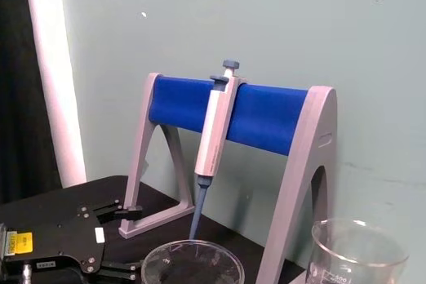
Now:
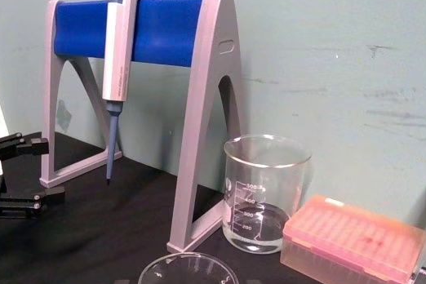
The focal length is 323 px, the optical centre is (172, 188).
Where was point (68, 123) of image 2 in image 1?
[144, 171]
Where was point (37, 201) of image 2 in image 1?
[133, 271]
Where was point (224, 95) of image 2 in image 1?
[314, 179]
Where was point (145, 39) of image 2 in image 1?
[242, 121]
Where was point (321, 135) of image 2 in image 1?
[419, 229]
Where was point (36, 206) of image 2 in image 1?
[132, 277]
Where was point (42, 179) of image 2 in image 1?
[121, 229]
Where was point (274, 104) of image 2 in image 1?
[365, 189]
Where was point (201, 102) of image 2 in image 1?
[295, 191]
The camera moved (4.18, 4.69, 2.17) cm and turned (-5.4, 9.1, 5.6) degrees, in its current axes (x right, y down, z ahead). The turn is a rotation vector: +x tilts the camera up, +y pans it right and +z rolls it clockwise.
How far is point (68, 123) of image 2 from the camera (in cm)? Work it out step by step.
Match in image 1: (144, 171)
Lens distortion: small
With the camera's turn undone = (144, 171) rotated by (5.4, -9.1, -5.6) degrees = (88, 145)
Parallax in y = 145 - 123 = 22 px
Pixels from centre = 145 - 188 = -43 px
Depth = (focal length * move down - pixels from centre * move ahead) / parallax = (323 * 4.69 - (-43) * 2.17) / 22 = (1514.87 - (-93.31)) / 22 = 1608.18 / 22 = 73.1 cm
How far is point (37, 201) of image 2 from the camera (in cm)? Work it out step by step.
Match in image 1: (133, 271)
Lens distortion: small
With the camera's turn undone = (133, 271) rotated by (5.4, -9.1, -5.6) degrees = (88, 247)
Parallax in x = 88 - 37 = 51 px
Pixels from centre = 88 - 172 = -84 px
Depth = (focal length * move right - pixels from centre * move ahead) / parallax = (323 * 4.18 - (-84) * 2.17) / 51 = (1350.14 - (-182.28)) / 51 = 1532.42 / 51 = 30.0 cm
